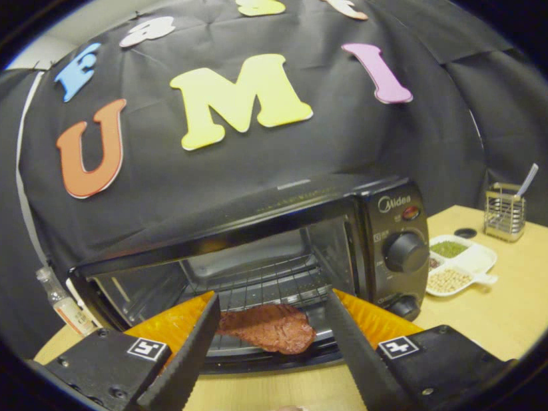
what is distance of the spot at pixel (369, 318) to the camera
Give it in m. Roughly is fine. 0.09 m
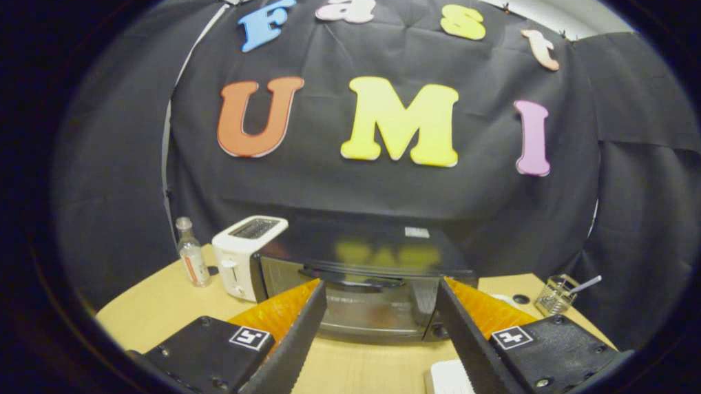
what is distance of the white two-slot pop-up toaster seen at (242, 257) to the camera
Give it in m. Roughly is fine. 0.37 m
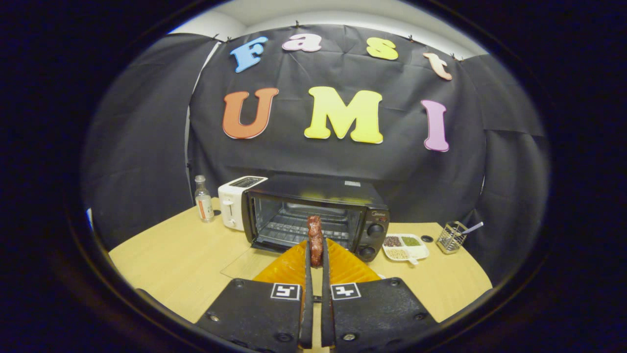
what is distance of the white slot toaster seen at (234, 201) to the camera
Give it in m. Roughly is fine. 0.42 m
